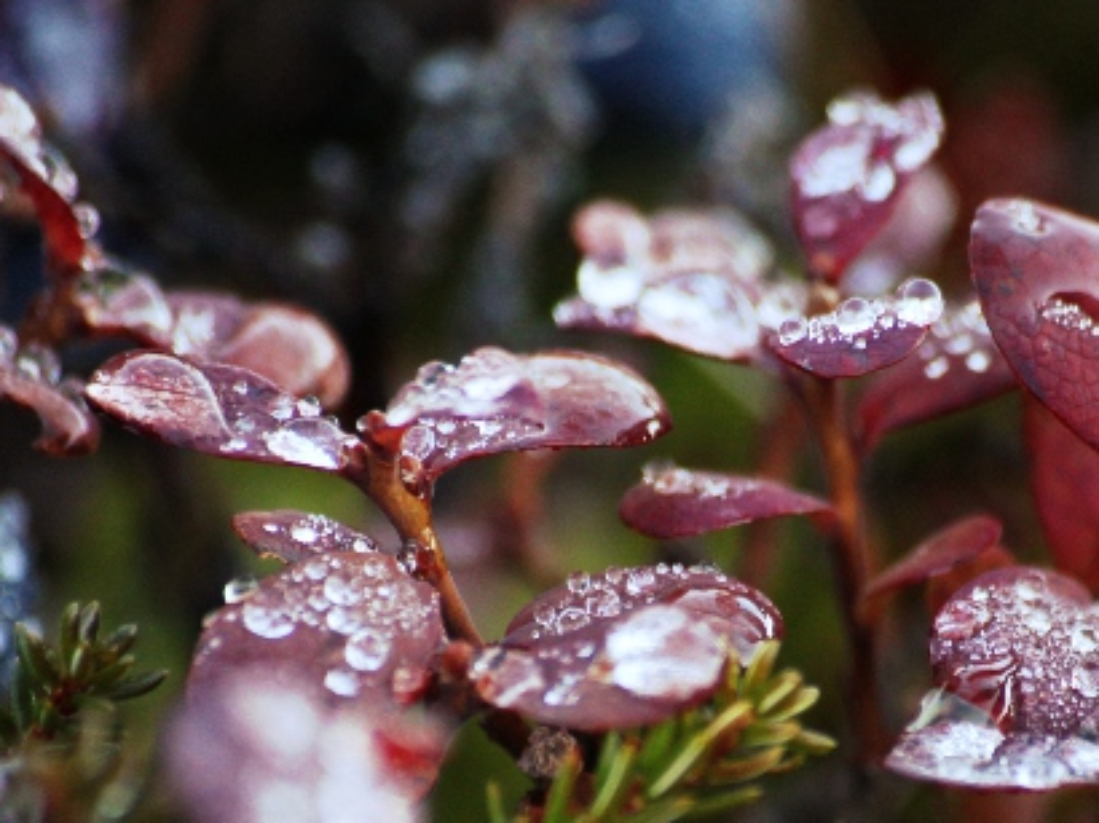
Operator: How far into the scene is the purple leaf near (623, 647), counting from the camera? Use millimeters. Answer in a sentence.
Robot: I'd estimate 87 mm.
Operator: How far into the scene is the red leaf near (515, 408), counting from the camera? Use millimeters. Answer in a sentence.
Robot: I'd estimate 96 mm.
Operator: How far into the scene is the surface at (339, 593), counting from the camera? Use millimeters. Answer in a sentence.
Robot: I'd estimate 91 mm.
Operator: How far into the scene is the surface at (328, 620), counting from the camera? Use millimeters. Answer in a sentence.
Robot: I'd estimate 90 mm.
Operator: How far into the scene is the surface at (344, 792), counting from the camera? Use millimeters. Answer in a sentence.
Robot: I'd estimate 77 mm.
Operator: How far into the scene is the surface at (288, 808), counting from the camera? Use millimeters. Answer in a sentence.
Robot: I'd estimate 76 mm.
